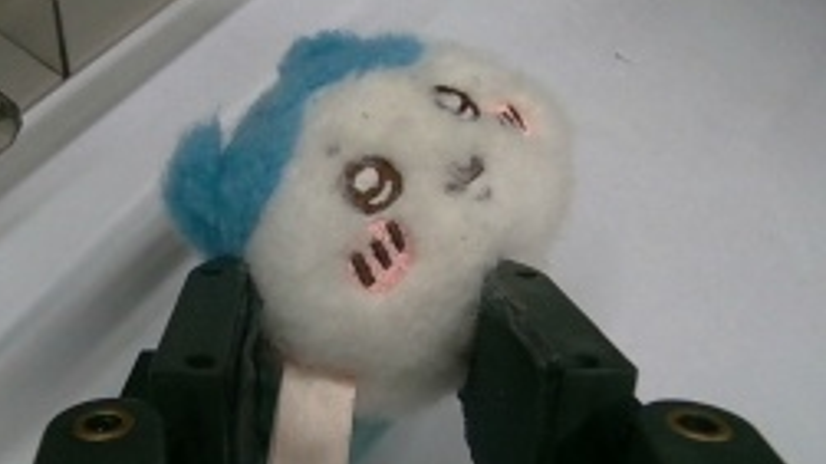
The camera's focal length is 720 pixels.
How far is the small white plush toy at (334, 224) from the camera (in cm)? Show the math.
Real size ≈ 4.0 cm
Edge pixels: (237, 127), (465, 355)
Size in the image = √((465 − 237)² + (355 − 127)²) = 322 px
Depth = focal length × real size ÷ size in the image = 720 × 4.0 ÷ 322 = 8.9 cm
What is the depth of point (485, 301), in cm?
8.5
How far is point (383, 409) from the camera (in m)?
0.09
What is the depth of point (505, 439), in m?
0.08
